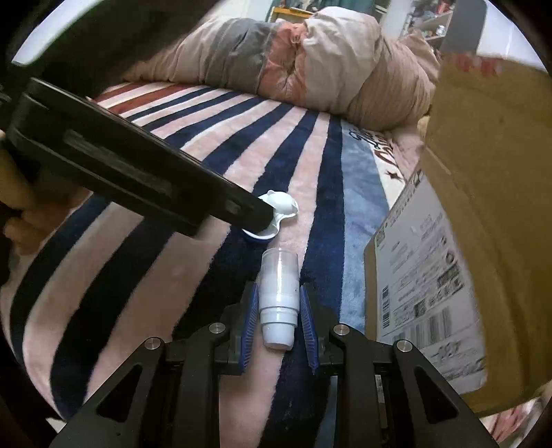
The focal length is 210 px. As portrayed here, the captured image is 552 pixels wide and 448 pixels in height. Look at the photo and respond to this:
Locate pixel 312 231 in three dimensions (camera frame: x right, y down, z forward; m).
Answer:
(0.032, -0.003, 0.182)

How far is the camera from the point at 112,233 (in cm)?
12.6

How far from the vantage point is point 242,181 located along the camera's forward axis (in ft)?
0.666

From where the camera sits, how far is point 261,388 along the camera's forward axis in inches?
3.68

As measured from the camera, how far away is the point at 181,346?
7.0 cm

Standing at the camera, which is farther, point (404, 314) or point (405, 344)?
point (404, 314)

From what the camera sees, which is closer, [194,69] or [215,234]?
[215,234]

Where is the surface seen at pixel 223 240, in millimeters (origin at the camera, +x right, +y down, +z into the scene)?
(-38, 4, 152)

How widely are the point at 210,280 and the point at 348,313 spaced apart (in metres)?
0.098

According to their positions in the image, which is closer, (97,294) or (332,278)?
(97,294)

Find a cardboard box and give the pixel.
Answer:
[483, 214]

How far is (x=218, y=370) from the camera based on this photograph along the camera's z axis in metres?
0.066

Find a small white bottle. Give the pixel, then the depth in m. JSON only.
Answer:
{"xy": [278, 296], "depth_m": 0.102}

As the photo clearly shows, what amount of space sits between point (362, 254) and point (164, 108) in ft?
1.341

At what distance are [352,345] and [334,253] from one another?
0.109 meters

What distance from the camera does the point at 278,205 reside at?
0.168m

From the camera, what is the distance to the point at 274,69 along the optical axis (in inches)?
15.98

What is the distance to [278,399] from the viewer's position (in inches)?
3.58

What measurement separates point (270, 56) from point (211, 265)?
0.521 meters
